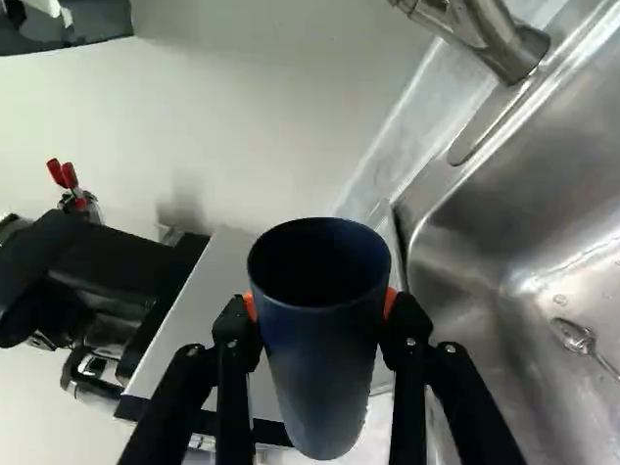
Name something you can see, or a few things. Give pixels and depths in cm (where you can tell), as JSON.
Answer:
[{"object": "sink", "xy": [477, 321], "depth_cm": 32.9}, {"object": "cup", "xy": [322, 380]}]

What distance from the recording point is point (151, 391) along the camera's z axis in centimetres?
32.0

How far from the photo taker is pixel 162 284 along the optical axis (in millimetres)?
451

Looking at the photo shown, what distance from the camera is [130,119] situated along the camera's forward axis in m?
0.486

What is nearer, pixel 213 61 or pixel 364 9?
pixel 364 9

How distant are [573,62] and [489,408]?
0.329 metres

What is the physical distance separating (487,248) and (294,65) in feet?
1.397

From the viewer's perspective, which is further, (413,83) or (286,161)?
(286,161)

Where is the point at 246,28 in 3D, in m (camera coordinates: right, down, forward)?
(-0.095, -0.306, 0.362)

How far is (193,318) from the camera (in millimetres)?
404

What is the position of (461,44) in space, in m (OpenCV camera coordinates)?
(0.163, -0.202, 0.247)

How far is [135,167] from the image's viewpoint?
1.852 ft

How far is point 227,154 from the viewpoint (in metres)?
0.509

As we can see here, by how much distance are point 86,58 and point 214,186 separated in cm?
29.7

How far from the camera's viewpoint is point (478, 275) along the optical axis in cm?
37.5

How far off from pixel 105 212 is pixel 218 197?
0.368 m

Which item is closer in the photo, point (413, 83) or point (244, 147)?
point (413, 83)

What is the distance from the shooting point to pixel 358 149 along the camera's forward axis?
46.1 cm
